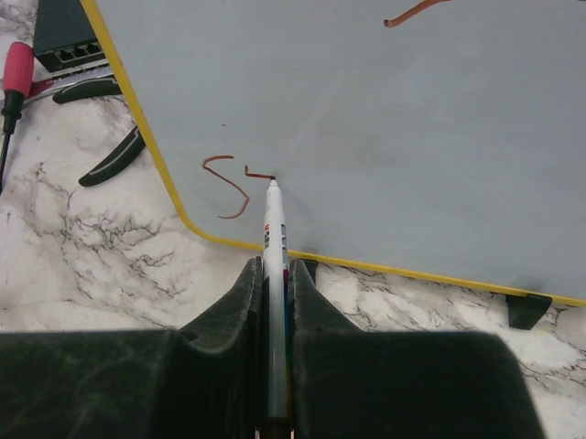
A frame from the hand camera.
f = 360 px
The distance between the lens and the white marker near (273, 233) is fifteen centimetres.
The estimated depth of pixel (404, 249) from the camera is twenty-two centimetres.
In this photo, of pixel (462, 258) and pixel (157, 186), the one closer to the camera is pixel (462, 258).
From the lens, the red-handled screwdriver near (14, 77) is about thirty-four centimetres away.
